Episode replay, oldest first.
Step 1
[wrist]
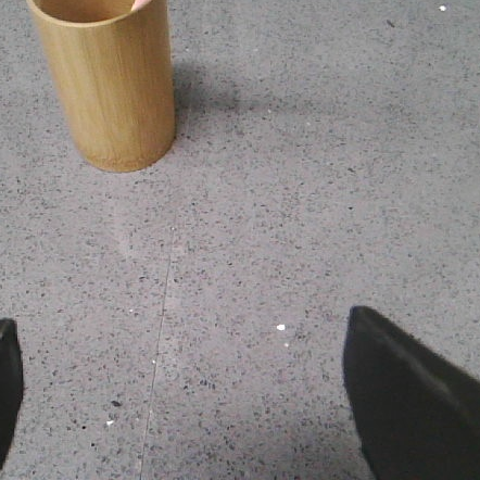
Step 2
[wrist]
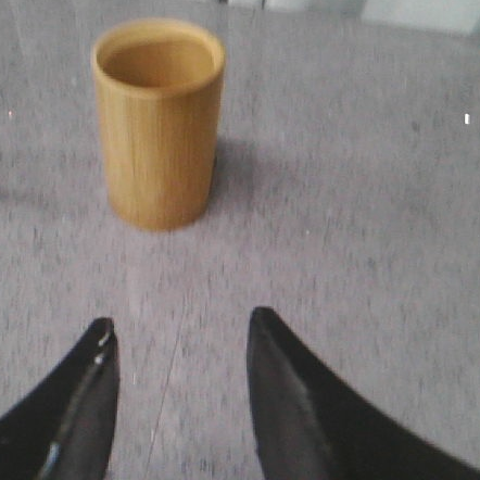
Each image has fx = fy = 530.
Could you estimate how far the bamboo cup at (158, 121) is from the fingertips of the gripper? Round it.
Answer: Roughly 20 centimetres.
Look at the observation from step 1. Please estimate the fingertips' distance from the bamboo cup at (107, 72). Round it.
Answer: Roughly 22 centimetres.
